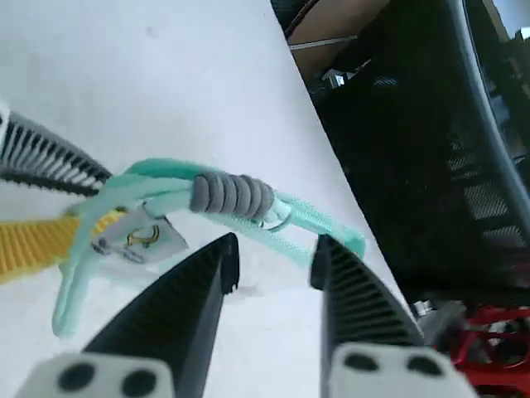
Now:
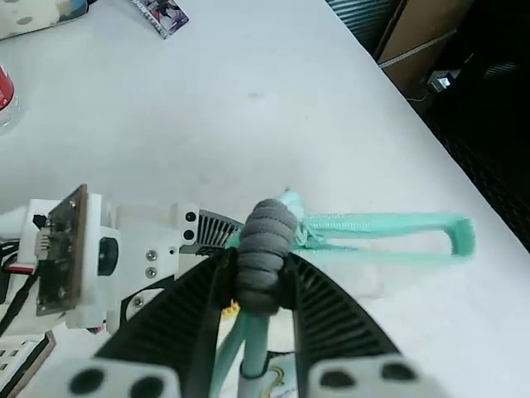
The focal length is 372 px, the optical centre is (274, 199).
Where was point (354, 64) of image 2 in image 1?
[263, 36]
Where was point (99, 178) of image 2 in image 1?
out of view
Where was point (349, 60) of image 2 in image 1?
[259, 31]
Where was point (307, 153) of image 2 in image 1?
[198, 117]
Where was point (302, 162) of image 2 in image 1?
[191, 125]
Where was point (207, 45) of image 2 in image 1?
out of view
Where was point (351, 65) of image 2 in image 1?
[260, 37]
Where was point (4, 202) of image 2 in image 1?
out of view
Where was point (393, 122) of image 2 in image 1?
[289, 107]
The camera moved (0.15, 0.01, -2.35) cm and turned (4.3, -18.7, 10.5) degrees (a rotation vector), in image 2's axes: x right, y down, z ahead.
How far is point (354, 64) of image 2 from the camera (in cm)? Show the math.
Match in image 1: (263, 36)
Lens distortion: small
Without the rotation = (263, 36) rotated by (-4.3, 18.7, -10.5) degrees = (358, 57)
Shift in y = 57 - 64 = -7 px, too small to triangulate
Estimated depth ≈ 55.5 cm
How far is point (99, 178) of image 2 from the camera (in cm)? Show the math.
Match in image 1: out of view, so can't triangulate
Estimated depth ≈ 38.0 cm
